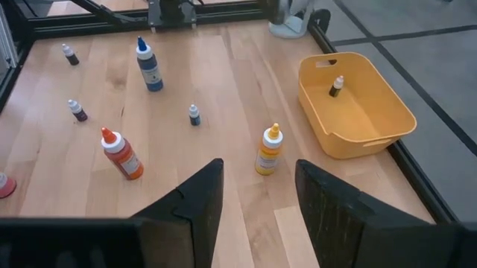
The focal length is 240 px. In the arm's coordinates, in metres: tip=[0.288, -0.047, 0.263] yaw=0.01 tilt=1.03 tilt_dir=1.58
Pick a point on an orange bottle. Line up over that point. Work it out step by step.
Orange bottle: at (120, 153)
Where the gripper would land: below the image
Offset right in the image ≈ -0.174 m
Offset up in the image ≈ 0.133 m
Image right, in the arm's axes = (cos(yaw), sin(yaw)) = (cos(0.01), sin(0.01)) = (1.000, 0.010)
Image up, in the arm's axes = (-sin(yaw), cos(yaw)) = (-0.010, 1.000)
Move = offset right × image right + offset up × image up = -0.174 × (1.000, 0.010) + 0.133 × (-0.010, 1.000) = (-0.175, 0.131) m
Target = tip + move = (0.288, -0.047) + (-0.175, 0.131) = (0.113, 0.084) m
Length of the move = √((-0.175)² + 0.131²) = 0.219 m
Lined up before the move (within 0.02 m)? 0.219 ≥ 0.02, so no
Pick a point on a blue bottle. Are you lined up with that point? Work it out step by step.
Blue bottle: at (146, 56)
Where the gripper would land: below the image
Offset right in the image ≈ -0.182 m
Offset up in the image ≈ 0.336 m
Image right, in the arm's axes = (cos(yaw), sin(yaw)) = (cos(0.01), sin(0.01)) = (1.000, 0.010)
Image up, in the arm's axes = (-sin(yaw), cos(yaw)) = (-0.010, 1.000)
Move = offset right × image right + offset up × image up = -0.182 × (1.000, 0.010) + 0.336 × (-0.010, 1.000) = (-0.185, 0.334) m
Target = tip + move = (0.288, -0.047) + (-0.185, 0.334) = (0.103, 0.287) m
Length of the move = √((-0.185)² + 0.334²) = 0.382 m
Lined up (within 0.02 m)? 0.382 ≥ 0.02, so no
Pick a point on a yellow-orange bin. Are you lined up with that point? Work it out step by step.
Yellow-orange bin: at (360, 120)
Where the gripper would land: below the image
Offset right in the image ≈ 0.232 m
Offset up in the image ≈ 0.263 m
Image right, in the arm's axes = (cos(yaw), sin(yaw)) = (cos(0.01), sin(0.01)) = (1.000, 0.010)
Image up, in the arm's axes = (-sin(yaw), cos(yaw)) = (-0.010, 1.000)
Move = offset right × image right + offset up × image up = 0.232 × (1.000, 0.010) + 0.263 × (-0.010, 1.000) = (0.229, 0.265) m
Target = tip + move = (0.288, -0.047) + (0.229, 0.265) = (0.517, 0.218) m
Length of the move = √(0.229² + 0.265²) = 0.350 m
Lined up (within 0.02 m)? 0.350 ≥ 0.02, so no
